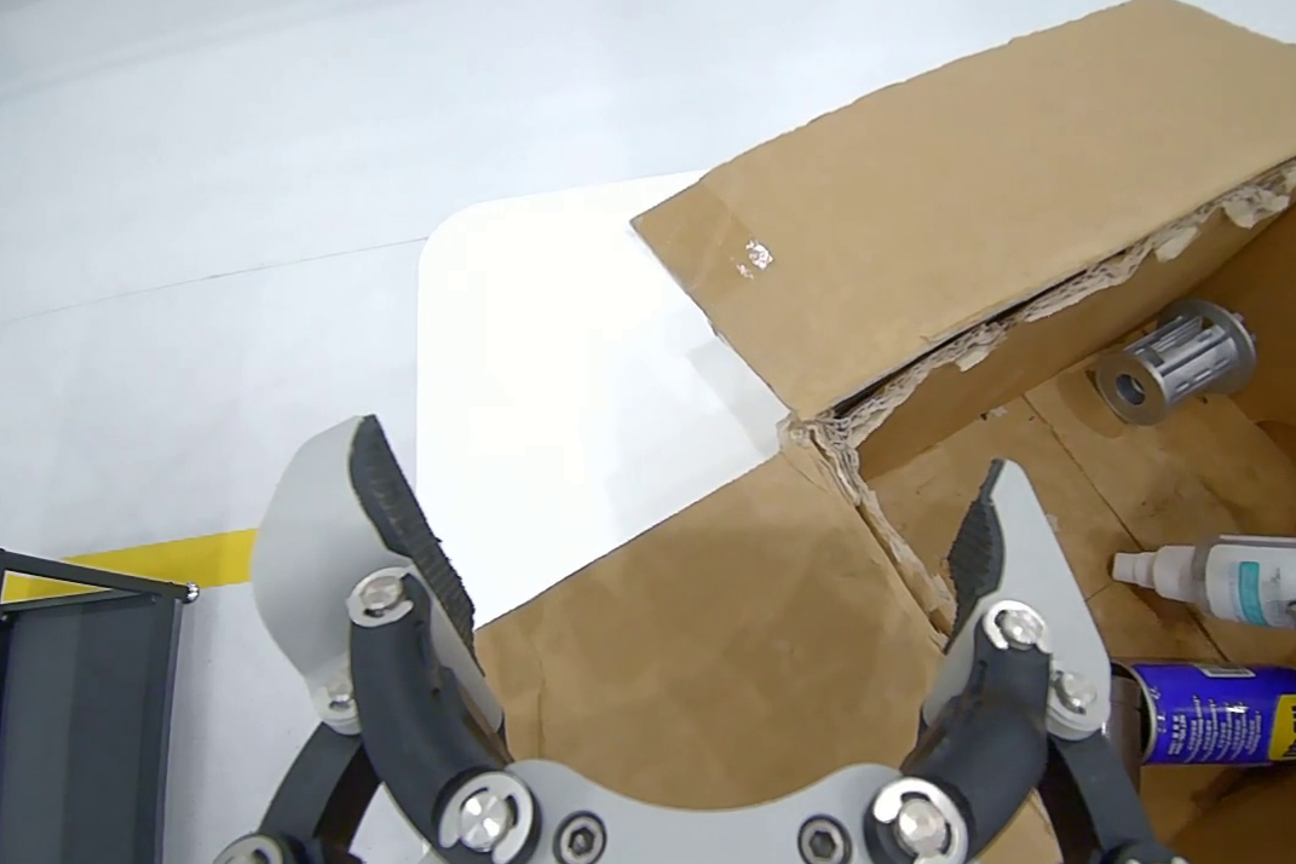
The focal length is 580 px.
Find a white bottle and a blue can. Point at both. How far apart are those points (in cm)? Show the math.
White bottle: pixel (1237, 579), depth: about 23.0 cm
Blue can: pixel (1237, 716), depth: about 23.0 cm
Gap in the image plane: about 6.0 cm
Depth gap = 23.0 - 23.0 = 0.0 cm
Distance = sqrt(gap in the image plane^2 + depth gap^2) = sqrt(6.0^2 + 0.0^2) = 6.0 cm
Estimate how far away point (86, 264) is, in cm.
126.2
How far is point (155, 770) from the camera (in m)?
0.86
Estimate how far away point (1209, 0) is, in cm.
145.9
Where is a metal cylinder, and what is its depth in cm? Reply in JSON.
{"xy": [1199, 347], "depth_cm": 29.1}
